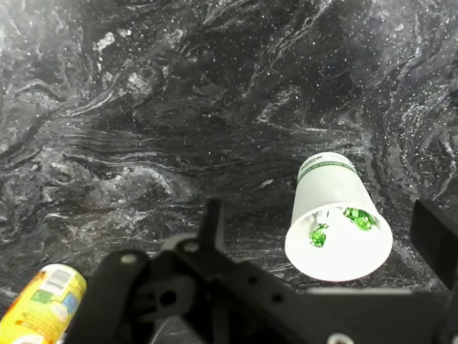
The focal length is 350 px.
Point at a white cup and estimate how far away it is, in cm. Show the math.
Pixel: (330, 186)
Edge pixels: (292, 209), (390, 228)
Size in the image = sqrt((390 - 292)^2 + (228 - 209)^2) = 100 px
Physical size: about 8.6 cm
Depth = focal length * physical size / size in the image = 350 * 8.6 / 100 = 30.1 cm
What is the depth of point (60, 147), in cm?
40.5
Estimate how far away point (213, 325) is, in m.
0.10
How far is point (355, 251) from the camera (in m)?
0.33
